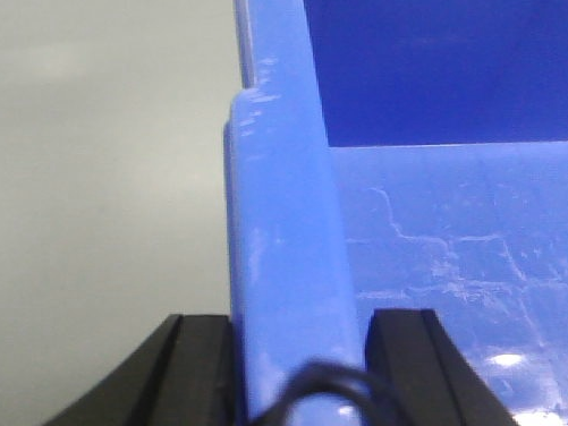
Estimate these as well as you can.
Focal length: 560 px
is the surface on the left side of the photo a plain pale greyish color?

yes, it's a plain pale greyish color.

Compute the depth of the blue bin at (451, 73) in camera coordinates.

~28.5 centimetres

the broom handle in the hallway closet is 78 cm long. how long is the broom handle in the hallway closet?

the broom handle is 78 cm long.

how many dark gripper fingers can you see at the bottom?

there are two dark gripper fingers.

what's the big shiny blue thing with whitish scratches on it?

it looks like a blue plastic bin.

How far are the blue bin at (451, 73) and the spot at pixel (184, 358) from each other?

~23.5 centimetres

